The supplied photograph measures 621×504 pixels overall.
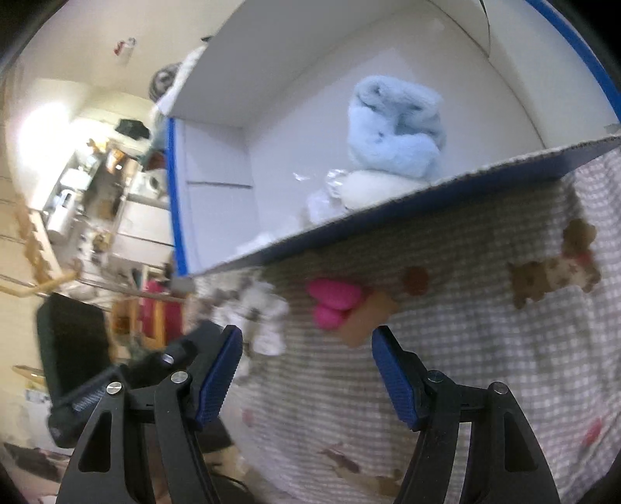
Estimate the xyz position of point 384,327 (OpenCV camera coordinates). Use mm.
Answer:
(36, 28, 108)

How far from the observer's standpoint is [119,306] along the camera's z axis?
5.366 feet

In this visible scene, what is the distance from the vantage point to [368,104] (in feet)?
0.410

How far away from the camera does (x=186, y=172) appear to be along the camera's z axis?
242 mm

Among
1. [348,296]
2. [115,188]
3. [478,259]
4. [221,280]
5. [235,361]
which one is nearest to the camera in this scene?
[235,361]

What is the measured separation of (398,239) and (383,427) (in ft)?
0.466

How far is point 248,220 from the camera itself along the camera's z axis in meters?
0.299

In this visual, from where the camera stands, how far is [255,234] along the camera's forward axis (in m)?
0.305

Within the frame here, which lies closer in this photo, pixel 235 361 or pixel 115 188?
pixel 235 361

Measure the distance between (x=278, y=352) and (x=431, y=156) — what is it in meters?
0.222

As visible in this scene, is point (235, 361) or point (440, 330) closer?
point (235, 361)

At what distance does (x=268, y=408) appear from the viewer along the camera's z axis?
0.670 ft

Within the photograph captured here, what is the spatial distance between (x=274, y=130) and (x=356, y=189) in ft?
0.654

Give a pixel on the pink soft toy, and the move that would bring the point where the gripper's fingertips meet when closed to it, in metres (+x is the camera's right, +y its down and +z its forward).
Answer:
(334,302), offset (0.018, -0.011, 0.048)

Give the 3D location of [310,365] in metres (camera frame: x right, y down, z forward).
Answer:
(0.002, 0.088, 0.204)

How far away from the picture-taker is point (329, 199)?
19.9 centimetres

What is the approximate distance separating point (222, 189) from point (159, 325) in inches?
61.09

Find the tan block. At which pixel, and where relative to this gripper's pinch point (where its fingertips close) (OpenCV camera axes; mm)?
(367, 316), offset (43, -1, 43)

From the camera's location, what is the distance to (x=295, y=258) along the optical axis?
253 millimetres
